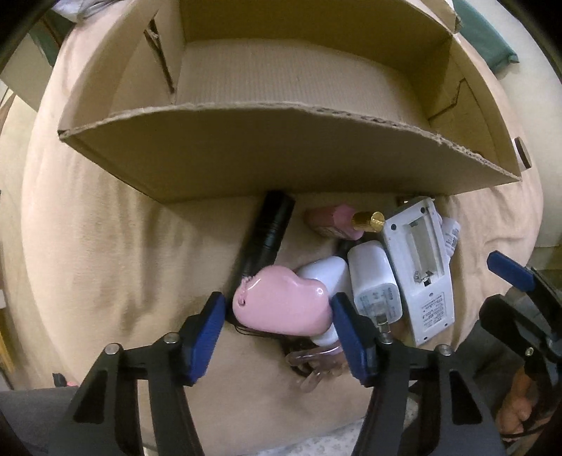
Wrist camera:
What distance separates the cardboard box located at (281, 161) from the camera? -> 8.0 centimeters
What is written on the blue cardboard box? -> The cardboard box is brown, not blue, and no writing is visible on it.
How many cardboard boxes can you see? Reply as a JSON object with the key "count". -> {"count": 1}
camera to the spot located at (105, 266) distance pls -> 11.2 centimeters
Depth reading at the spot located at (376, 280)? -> 10.6 centimeters
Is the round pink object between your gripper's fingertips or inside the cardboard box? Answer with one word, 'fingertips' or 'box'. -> fingertips
